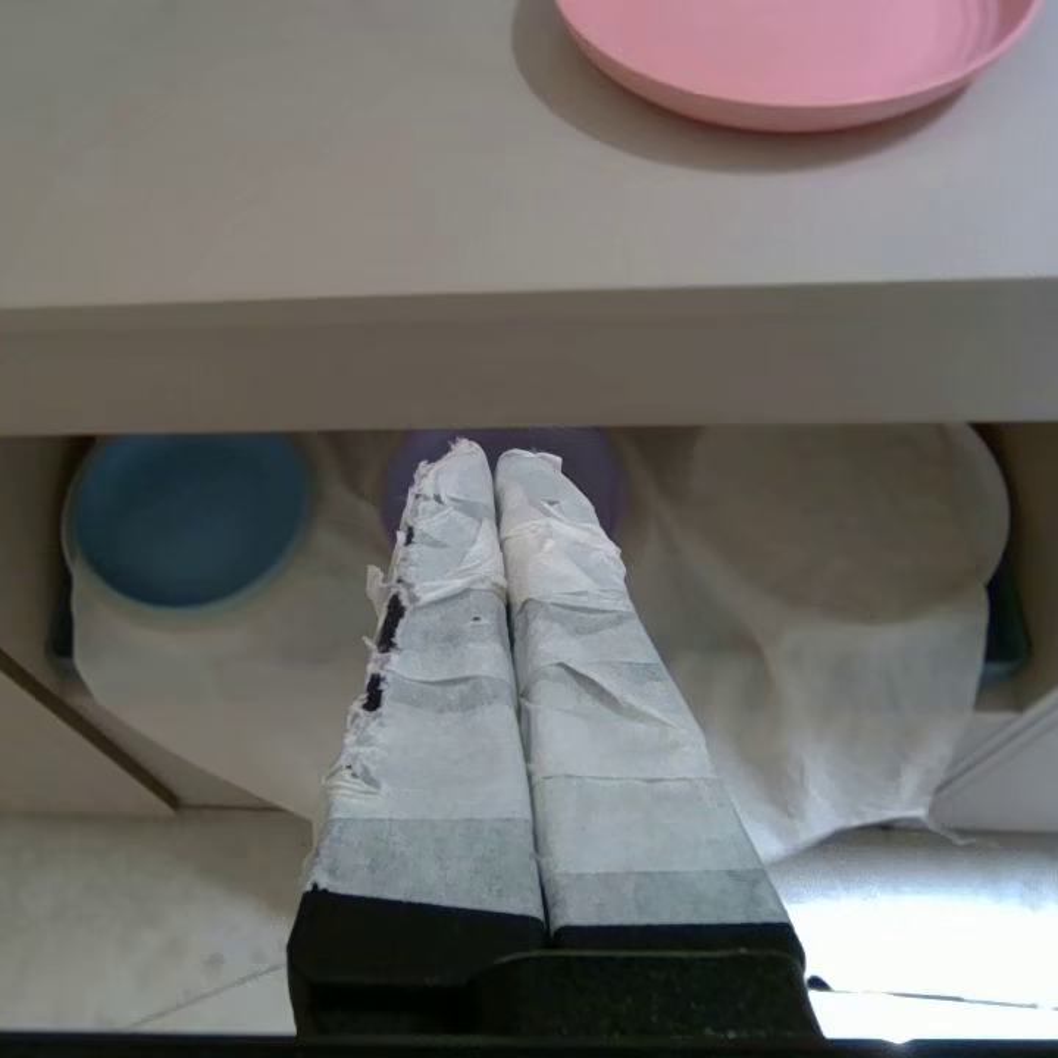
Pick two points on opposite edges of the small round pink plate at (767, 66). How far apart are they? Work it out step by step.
True size ≈ 15.2 cm
Edges: (597, 66), (986, 66)
Size in pixels = 986 - 597 = 389 px
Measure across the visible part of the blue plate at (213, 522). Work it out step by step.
True size ≈ 19.7 cm
Edges: (74, 522), (306, 522)
Size in pixels = 306 - 74 = 232 px
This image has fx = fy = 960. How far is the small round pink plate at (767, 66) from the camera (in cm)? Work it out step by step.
Distance from the camera = focal length · true size / size in pixels = 960 · 15.2 / 389 = 37.5 cm
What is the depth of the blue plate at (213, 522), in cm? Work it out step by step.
Distance from the camera = focal length · true size / size in pixels = 960 · 19.7 / 232 = 81.5 cm
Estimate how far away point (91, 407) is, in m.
0.454
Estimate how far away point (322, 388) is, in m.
0.419
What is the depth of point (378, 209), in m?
0.387
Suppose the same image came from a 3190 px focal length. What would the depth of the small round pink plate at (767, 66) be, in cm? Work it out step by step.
Distance from the camera = focal length · true size / size in pixels = 3190 · 15.2 / 389 = 124.6 cm
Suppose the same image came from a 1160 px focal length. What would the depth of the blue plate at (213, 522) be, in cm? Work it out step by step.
Distance from the camera = focal length · true size / size in pixels = 1160 · 19.7 / 232 = 98.5 cm
